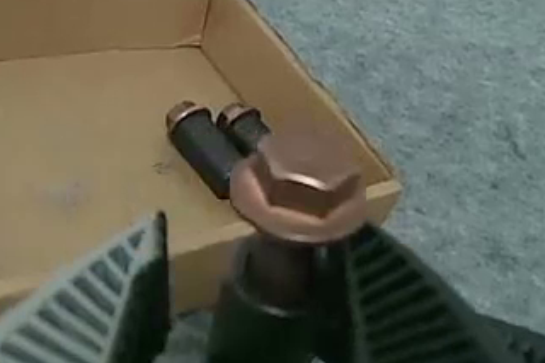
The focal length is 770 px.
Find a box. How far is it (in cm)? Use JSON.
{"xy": [31, 86], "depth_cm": 37.9}
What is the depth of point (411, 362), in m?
0.09
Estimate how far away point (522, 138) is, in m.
0.45
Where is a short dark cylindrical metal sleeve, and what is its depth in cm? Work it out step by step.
Position in the image: (195, 135)
Edge pixels: (187, 161), (224, 134)
Apparent size = √((224 − 187)² + (161 − 134)²) = 46 px
Actual size ≈ 2.1 cm
Distance = focal length × actual size / apparent size = 770 × 2.1 / 46 = 35.2 cm
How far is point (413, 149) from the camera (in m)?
0.42
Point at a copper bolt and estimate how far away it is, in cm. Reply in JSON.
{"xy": [297, 188], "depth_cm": 11.3}
